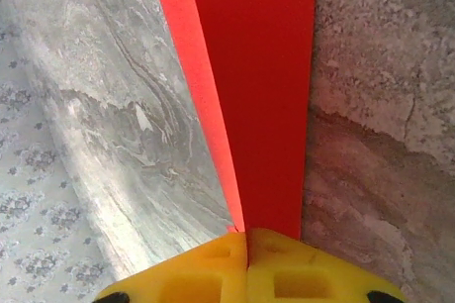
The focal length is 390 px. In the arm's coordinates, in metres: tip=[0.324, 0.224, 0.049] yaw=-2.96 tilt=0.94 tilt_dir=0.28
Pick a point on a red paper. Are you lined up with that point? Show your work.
Red paper: at (240, 18)
Spot straight below the gripper: (342, 190)
Offset right in the picture ≈ -0.027 m
Offset up in the picture ≈ 0.048 m
Picture right, in the arm's axes = (cos(yaw), sin(yaw)) = (cos(-2.96), sin(-2.96)) = (-0.984, -0.181)
Picture up, in the arm's axes = (-sin(yaw), cos(yaw)) = (0.181, -0.984)
Move = offset right × picture right + offset up × picture up = -0.027 × (-0.984, -0.181) + 0.048 × (0.181, -0.984) = (0.035, -0.042) m
Target = tip + move = (0.324, 0.224) + (0.035, -0.042) = (0.359, 0.182) m
Length of the move = √(0.035² + (-0.042)²) = 0.055 m
Lined up (within 0.02 m)? 0.055 ≥ 0.02, so no
